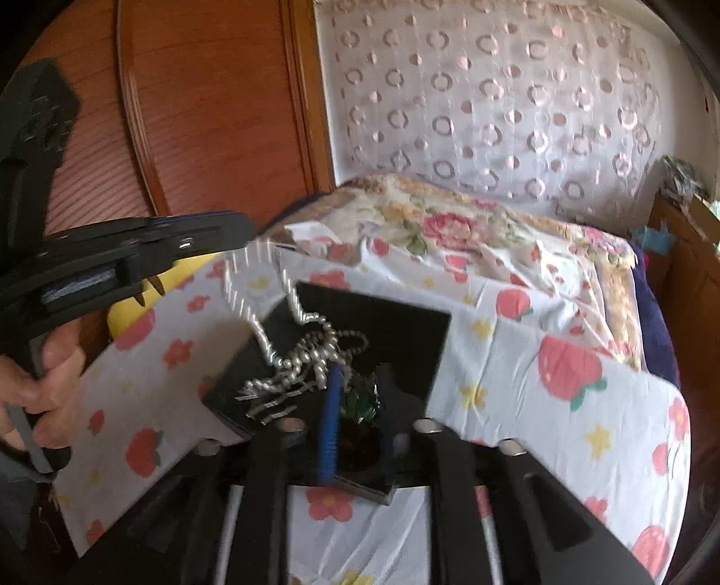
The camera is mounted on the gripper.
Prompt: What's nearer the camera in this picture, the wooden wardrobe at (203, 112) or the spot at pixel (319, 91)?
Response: wooden wardrobe at (203, 112)

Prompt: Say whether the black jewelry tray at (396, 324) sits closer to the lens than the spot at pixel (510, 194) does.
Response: yes

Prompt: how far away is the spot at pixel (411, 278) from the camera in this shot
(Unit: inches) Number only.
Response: 22.1

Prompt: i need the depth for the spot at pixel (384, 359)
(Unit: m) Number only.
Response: 0.224

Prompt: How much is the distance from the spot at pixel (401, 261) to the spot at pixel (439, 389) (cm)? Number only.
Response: 42.0

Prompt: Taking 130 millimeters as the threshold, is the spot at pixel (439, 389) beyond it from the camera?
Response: yes

